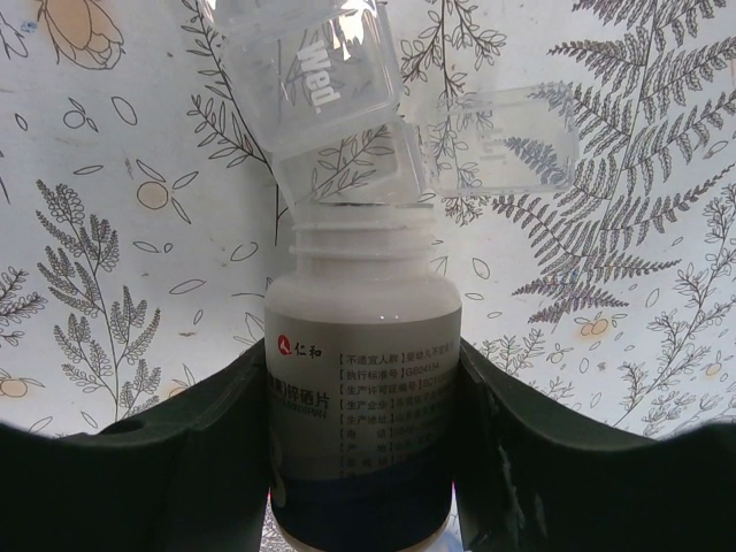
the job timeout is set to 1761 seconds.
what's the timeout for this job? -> it's set to 1761 seconds.
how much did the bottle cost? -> i can't tell its price from the photo.
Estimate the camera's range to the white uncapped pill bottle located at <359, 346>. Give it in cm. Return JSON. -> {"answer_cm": 10}
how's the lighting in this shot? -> a bit dim, darker toward the bottom
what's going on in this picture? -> a dark gripper is around a white bottle with chinese text on its label, next to clear plastic compartments on a surface printed with ferns and other plants.
